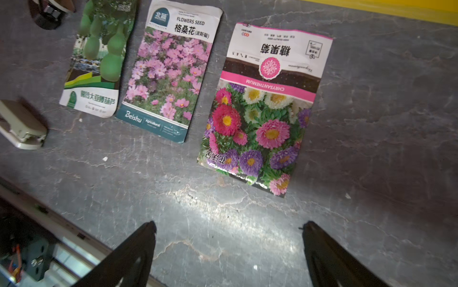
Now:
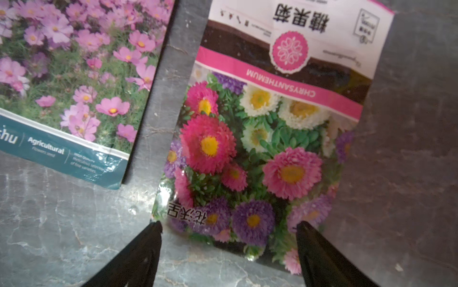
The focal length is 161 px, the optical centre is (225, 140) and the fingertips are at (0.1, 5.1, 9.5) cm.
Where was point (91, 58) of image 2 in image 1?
[173, 81]
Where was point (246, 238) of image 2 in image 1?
[246, 172]
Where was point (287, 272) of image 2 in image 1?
[271, 193]
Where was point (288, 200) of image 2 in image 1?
[269, 149]
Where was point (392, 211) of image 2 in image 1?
[340, 158]
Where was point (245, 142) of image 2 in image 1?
[246, 118]
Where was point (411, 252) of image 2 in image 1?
[356, 186]
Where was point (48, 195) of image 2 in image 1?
[151, 148]
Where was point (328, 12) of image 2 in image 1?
[290, 45]
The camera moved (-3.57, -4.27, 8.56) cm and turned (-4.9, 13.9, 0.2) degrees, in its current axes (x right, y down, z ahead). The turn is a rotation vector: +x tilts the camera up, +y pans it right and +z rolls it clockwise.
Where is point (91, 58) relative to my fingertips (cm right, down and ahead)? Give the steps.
Match in image 1: (173, 81)
Lens distortion: small
With the camera's turn undone = (173, 81) rotated by (4.9, -13.9, -0.2) degrees = (122, 57)
Disparity in x = 122 - 91 = 31 px
Pixels from centre = 122 - 225 = -103 px
Depth = (focal length * move right - pixels from centre * move ahead) / disparity = (161 * (-3.57) - (-103) * 8.56) / 31 = (-574.77 - (-881.68)) / 31 = 306.91 / 31 = 9.9 cm
Right of the camera: about -8.3 cm
Down from the camera: about -4.7 cm
Offset = (right, down, depth) - fingertips = (-8.3, -4.7, 9.9) - (0.1, 5.1, 9.5) = (-8.4, -9.8, 0.4) cm
Between the fingers? no
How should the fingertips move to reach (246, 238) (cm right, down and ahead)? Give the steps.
Match in image 1: (246, 172)
Lens distortion: small
With the camera's turn undone = (246, 172) rotated by (4.9, -13.9, -0.2) degrees = (207, 158)
Disparity in y = 158 - 238 = -80 px
Pixels from centre = 158 - 140 = 18 px
Depth = (focal length * move down - pixels from centre * move ahead) / disparity = (161 * (-4.27) - 18 * 8.56) / (-80) = (-687.47 - 154.08) / (-80) = -841.55 / (-80) = 10.5 cm
Right of the camera: about 1.3 cm
Down from the camera: about 6.0 cm
Offset = (right, down, depth) - fingertips = (1.3, 6.0, 10.5) - (0.1, 5.1, 9.5) = (1.2, 0.9, 1.0) cm
Between the fingers? maybe
